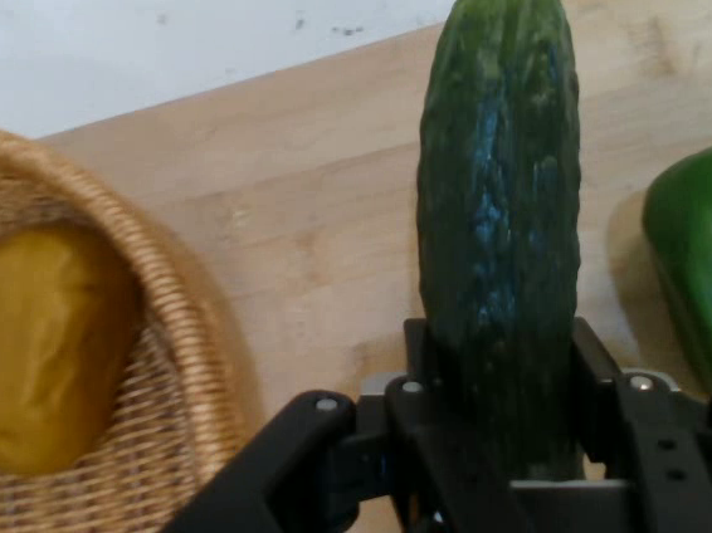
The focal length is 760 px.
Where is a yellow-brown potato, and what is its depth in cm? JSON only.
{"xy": [47, 313], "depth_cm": 26.3}
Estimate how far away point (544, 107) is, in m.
0.14
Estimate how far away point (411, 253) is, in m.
0.29
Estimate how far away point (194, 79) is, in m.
0.35
